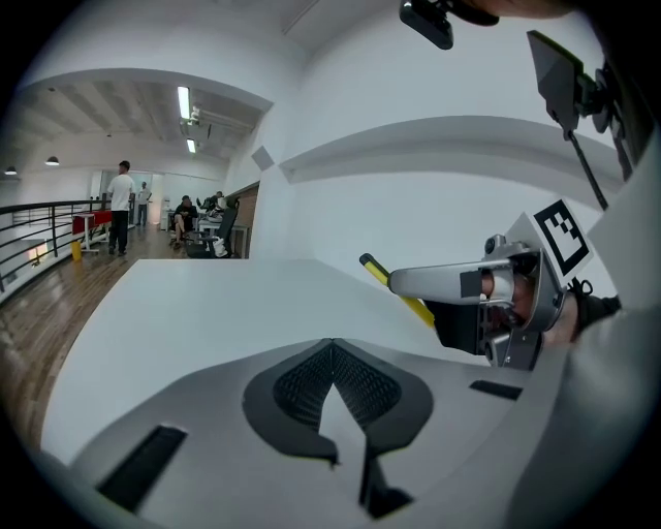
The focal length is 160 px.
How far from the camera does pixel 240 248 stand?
2710 millimetres

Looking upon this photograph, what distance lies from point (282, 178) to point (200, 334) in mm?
1437

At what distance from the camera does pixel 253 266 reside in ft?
2.339

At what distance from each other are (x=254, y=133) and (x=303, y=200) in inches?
96.23

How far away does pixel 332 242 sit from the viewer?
38.50 inches

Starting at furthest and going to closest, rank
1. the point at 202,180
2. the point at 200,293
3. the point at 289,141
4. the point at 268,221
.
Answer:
1. the point at 202,180
2. the point at 268,221
3. the point at 289,141
4. the point at 200,293

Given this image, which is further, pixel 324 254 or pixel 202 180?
pixel 202 180

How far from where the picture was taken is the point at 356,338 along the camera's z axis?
35.7cm

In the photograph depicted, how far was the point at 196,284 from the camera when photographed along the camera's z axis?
1.374 ft

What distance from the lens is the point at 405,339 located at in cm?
37.8

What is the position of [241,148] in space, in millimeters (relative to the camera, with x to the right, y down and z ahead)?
(-2122, -2793, 2853)

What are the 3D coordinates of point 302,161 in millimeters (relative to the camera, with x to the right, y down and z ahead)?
(-233, -834, 1092)

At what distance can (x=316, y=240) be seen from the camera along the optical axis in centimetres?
108.2

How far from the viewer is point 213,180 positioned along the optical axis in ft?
13.362

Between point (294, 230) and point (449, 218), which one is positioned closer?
point (449, 218)

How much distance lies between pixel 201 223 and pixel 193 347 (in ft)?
8.320

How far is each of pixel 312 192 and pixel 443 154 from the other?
34.48 inches
